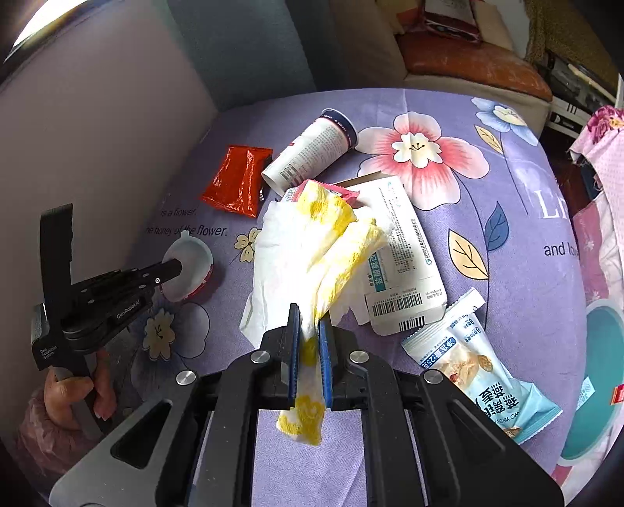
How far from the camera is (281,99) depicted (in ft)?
1.293

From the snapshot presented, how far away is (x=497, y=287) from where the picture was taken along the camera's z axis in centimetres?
15.5

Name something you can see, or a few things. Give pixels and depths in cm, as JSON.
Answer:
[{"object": "white box", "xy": [406, 250], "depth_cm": 17.5}, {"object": "yellow-and-white tissue", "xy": [332, 242], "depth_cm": 12.3}, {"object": "blue snack packet", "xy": [480, 371], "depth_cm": 11.4}]

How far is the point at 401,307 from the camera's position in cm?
15.9

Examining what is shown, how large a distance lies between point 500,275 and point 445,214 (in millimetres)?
77

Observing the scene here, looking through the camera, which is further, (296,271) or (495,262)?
(495,262)

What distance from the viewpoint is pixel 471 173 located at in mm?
210

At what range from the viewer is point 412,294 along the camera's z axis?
6.28 inches

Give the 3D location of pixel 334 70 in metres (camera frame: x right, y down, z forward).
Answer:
(0.088, -0.602, 0.629)

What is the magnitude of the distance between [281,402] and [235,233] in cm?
22.3

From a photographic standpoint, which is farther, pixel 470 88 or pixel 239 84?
pixel 470 88

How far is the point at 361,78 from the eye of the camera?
2.290 feet

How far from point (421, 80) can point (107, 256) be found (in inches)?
39.62

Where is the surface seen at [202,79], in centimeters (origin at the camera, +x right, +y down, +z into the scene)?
(-22.6, -36.7, 38.0)

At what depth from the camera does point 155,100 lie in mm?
302

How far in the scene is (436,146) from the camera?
0.785 feet

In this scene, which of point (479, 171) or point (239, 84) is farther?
point (239, 84)

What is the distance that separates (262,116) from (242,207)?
0.734ft
